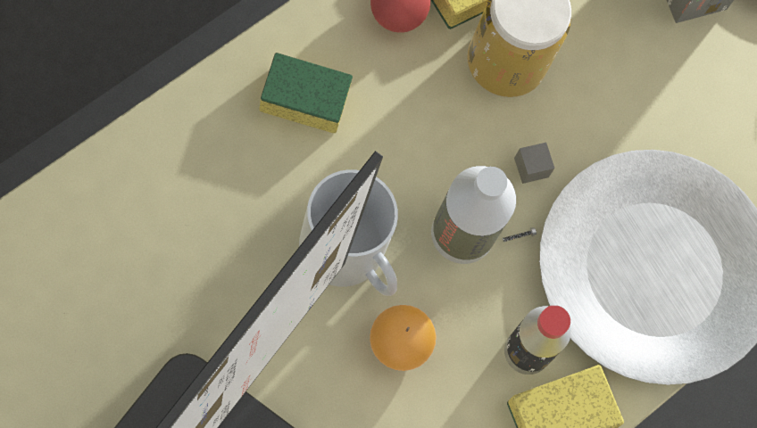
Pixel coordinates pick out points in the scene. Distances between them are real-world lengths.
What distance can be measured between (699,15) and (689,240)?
26.3 cm

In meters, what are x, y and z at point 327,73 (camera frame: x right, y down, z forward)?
(-0.054, -0.147, 1.728)

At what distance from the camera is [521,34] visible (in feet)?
5.44

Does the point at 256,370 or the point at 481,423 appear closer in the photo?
the point at 256,370

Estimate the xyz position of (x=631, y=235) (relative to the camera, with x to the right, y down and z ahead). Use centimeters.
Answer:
(26.8, 2.3, 174.9)

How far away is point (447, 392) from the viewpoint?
1677 mm

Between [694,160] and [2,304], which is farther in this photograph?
[694,160]

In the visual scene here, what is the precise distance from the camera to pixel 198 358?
1648mm

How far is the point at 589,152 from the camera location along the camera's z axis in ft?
5.83

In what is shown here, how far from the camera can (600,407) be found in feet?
5.45

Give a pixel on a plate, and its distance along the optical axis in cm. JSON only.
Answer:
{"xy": [654, 266], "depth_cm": 174.2}

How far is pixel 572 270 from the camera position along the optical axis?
5.655 ft

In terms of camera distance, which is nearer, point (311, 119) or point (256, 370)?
point (256, 370)

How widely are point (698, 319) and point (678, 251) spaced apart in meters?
0.07

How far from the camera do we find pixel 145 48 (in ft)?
8.43

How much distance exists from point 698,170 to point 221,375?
67.9cm

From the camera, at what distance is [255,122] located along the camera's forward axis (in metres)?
1.74

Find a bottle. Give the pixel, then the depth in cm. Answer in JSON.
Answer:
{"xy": [538, 339], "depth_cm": 159.5}

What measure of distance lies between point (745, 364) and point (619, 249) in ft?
3.06
